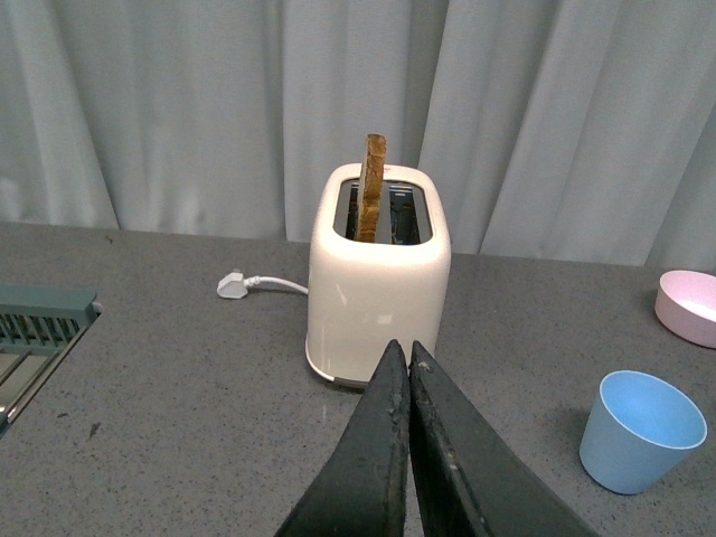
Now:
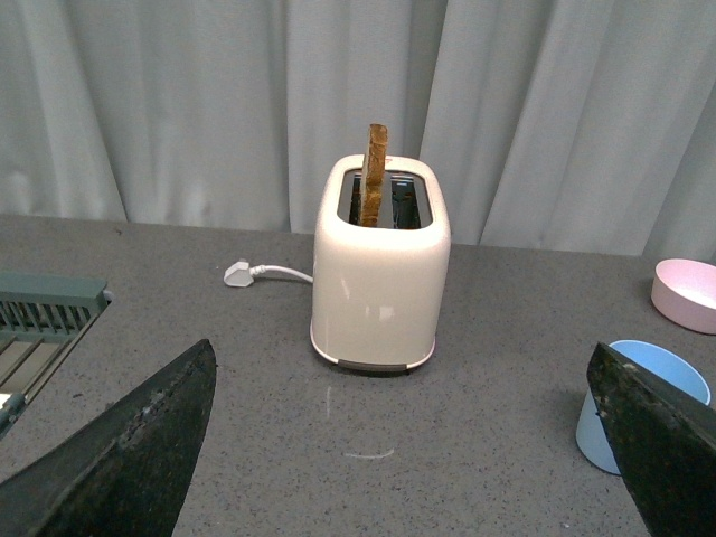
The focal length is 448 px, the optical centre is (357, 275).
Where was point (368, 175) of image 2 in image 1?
[366, 188]
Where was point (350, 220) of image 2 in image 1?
[347, 233]
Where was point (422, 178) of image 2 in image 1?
[421, 189]
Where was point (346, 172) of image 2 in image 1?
[343, 182]
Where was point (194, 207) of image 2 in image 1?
[187, 214]
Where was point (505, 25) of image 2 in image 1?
[506, 30]
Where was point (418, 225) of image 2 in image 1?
[418, 239]
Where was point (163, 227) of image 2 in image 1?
[156, 235]
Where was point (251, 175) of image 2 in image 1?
[246, 182]
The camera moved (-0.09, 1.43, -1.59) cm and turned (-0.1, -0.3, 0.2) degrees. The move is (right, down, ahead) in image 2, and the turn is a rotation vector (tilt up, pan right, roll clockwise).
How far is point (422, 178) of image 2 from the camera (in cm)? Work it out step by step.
Match in image 1: (421, 189)
Lens distortion: small
With the camera's turn undone = (421, 189) rotated by (0.1, 0.3, -0.2) degrees = (423, 188)
Disparity in y = 188 − 178 = 10 px
Pixels from centre = 188 − 275 = -87 px
Depth = (focal length × move down − pixels from centre × move ahead) ÷ disparity = (448 × 1.43 − (-87) × (-1.59)) ÷ 10 = (640.64 − 138.33) ÷ 10 = 502.31 ÷ 10 = 50.2 cm
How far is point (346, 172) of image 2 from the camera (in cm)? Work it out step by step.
Match in image 1: (343, 182)
Lens distortion: small
With the camera's turn undone = (343, 182) rotated by (0.1, 0.3, -0.2) degrees = (345, 181)
Disparity in y = 181 − 172 = 9 px, too small to triangulate
Depth ≈ 51.2 cm
